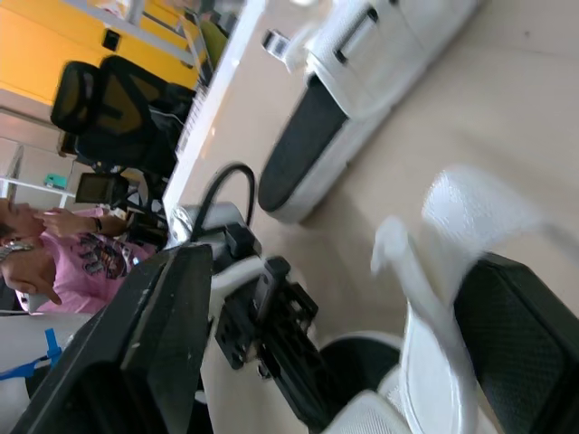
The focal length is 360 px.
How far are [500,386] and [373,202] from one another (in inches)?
7.18

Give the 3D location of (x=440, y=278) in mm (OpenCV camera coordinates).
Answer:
(33, 13, 76)

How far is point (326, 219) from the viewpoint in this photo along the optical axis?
281mm

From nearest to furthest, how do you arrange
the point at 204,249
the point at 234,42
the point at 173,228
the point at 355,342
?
the point at 204,249
the point at 355,342
the point at 173,228
the point at 234,42

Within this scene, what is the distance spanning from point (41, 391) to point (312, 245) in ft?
0.782

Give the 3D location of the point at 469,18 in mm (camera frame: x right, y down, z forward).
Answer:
(114, -125, 216)

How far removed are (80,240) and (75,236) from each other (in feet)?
0.068

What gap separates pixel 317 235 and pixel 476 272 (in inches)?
8.34

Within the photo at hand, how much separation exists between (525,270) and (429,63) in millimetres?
200

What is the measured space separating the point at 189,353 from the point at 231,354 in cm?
15.8

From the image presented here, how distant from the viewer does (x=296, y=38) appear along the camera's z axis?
10.60 inches

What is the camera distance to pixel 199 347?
7.7 centimetres

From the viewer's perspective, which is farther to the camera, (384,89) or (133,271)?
(384,89)

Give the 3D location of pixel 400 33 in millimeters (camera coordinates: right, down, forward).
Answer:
(68, -111, 209)

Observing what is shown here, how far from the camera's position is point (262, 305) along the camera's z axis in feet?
0.673

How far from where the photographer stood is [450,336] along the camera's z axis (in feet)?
0.250

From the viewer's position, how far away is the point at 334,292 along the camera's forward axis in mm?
254

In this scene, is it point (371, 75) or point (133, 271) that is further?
point (371, 75)

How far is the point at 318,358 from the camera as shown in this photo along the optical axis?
0.681 feet

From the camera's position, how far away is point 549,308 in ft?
0.203

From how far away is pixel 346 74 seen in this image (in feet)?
0.709

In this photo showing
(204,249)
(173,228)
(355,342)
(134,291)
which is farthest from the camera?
(173,228)
